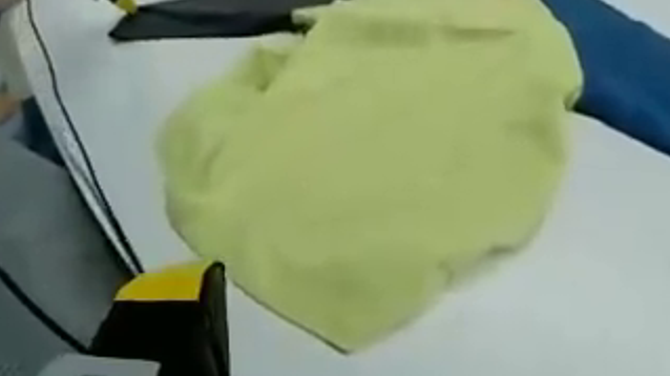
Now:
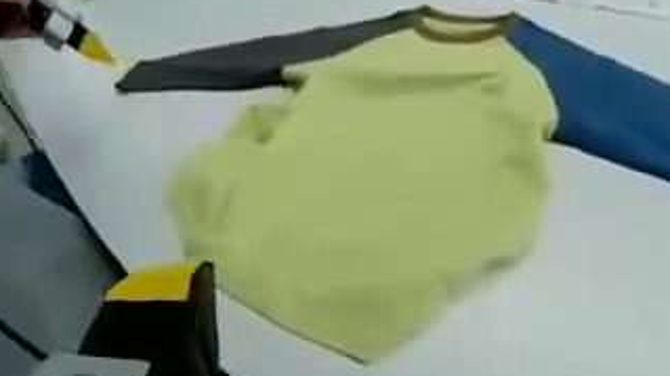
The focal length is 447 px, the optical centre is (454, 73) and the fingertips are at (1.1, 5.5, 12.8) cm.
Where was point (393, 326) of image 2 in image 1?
[381, 312]
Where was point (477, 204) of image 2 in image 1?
[487, 176]
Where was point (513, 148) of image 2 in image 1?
[530, 114]
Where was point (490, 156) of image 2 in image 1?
[505, 121]
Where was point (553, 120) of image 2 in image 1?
[577, 87]
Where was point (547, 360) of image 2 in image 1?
[546, 362]
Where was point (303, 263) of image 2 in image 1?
[290, 227]
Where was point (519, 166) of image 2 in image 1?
[536, 135]
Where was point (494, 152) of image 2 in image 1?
[510, 116]
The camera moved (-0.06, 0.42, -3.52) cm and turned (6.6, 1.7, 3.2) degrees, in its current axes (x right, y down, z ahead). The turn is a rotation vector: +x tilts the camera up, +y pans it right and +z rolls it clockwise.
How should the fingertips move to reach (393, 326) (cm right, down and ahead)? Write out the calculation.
In image 1: (381, 312)
Lens distortion: too large to triangulate
Depth by eye ≈ 24.4 cm
Right of the camera ≈ -3.8 cm
Down from the camera ≈ 15.8 cm
Offset = (right, down, depth) - fingertips = (-3.8, 15.8, 24.4) - (1.1, 5.5, 12.8) = (-4.9, 10.3, 11.6) cm
Would the fingertips close on that exact spot? no
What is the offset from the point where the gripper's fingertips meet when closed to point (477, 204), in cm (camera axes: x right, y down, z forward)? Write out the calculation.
In image 1: (487, 176)
Lens distortion: too large to triangulate
Depth by eye ≈ 31.9 cm
Right of the camera ≈ 1.7 cm
Down from the camera ≈ 9.7 cm
Offset = (right, down, depth) - fingertips = (1.7, 9.7, 31.9) - (1.1, 5.5, 12.8) = (0.6, 4.2, 19.1) cm
Would the fingertips close on that exact spot? no
